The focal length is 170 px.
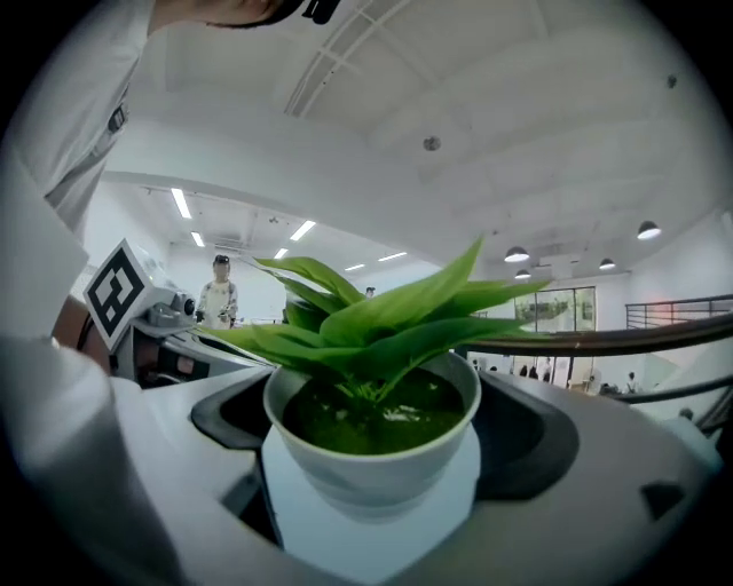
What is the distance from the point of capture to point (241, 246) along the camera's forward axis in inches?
200.25

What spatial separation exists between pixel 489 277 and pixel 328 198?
258.35 inches

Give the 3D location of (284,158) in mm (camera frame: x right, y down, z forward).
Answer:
(-947, -1419, 1490)

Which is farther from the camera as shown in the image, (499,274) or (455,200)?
(499,274)

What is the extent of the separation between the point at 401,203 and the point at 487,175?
1.822 meters

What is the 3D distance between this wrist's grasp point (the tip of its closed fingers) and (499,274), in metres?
7.330

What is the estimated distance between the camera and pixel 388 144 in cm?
214.7

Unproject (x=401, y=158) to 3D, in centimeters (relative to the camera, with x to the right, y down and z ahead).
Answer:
(48.6, -216.4, 243.8)

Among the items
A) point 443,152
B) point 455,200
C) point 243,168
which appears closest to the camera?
point 243,168

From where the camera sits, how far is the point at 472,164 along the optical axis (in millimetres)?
2373

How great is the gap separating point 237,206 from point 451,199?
194.82 inches

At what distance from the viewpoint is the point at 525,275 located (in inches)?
176.74

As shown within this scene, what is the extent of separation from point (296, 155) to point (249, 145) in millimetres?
522

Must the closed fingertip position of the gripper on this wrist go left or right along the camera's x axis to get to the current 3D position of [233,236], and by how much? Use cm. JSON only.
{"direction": "left", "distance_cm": 449.9}

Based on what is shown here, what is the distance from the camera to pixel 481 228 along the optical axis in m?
4.201

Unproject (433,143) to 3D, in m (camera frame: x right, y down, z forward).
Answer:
(0.653, -1.550, 1.456)

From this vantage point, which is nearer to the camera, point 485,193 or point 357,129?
point 357,129

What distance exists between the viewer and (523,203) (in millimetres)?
2942

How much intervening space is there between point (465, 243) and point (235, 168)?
5212 millimetres

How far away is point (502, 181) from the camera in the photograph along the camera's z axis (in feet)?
8.508

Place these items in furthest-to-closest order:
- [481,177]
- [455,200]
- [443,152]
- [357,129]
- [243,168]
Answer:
[455,200] → [481,177] → [443,152] → [357,129] → [243,168]

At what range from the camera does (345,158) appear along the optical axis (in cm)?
197.1

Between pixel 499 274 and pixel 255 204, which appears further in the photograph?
pixel 499 274

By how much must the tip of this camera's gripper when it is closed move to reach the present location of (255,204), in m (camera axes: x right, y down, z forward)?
(-1.191, -0.931, 1.376)

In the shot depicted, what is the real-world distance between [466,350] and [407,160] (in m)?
3.046

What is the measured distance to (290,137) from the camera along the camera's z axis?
147.9 centimetres
